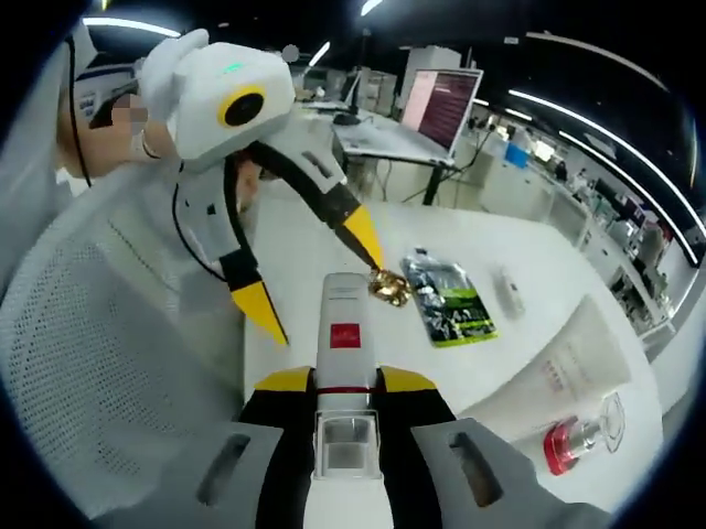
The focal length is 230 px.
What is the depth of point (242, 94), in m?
0.079
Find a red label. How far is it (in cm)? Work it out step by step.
Location: (344, 333)
Endpoints: (330, 335), (360, 335)
Span in the image = 360 - 330 = 30 px
True span ≈ 1.5 cm
Distance from the camera = focal length × true span / span in the image = 230 × 1.5 / 30 = 11.5 cm
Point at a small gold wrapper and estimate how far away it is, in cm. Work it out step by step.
Location: (388, 285)
Endpoints: (370, 277), (409, 296)
Span in the image = √((409 - 370)² + (296 - 277)²) = 43 px
True span ≈ 6.3 cm
Distance from the camera = focal length × true span / span in the image = 230 × 6.3 / 43 = 33.7 cm
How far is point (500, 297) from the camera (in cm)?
34.8
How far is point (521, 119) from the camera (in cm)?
327.1
